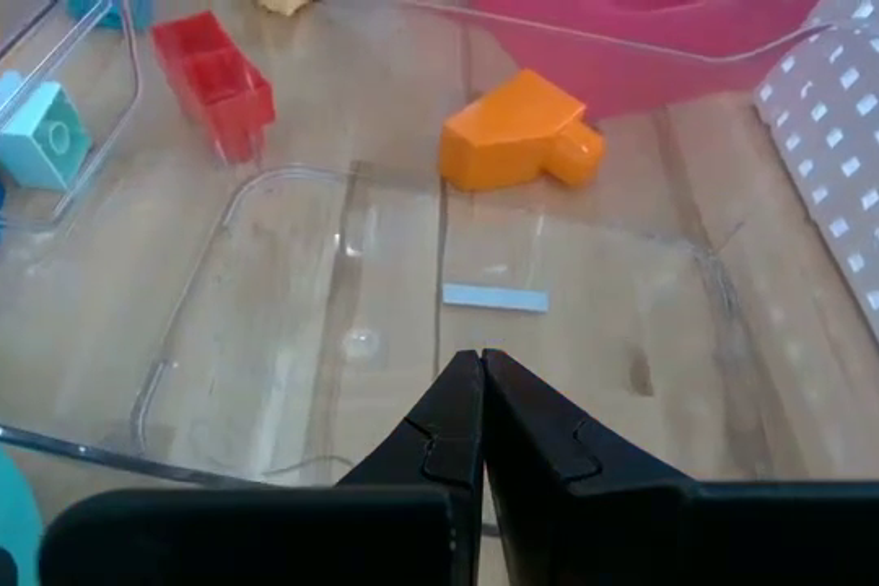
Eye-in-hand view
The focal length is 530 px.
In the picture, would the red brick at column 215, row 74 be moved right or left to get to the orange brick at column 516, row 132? Right
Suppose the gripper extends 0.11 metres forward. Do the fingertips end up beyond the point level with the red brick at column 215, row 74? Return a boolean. False
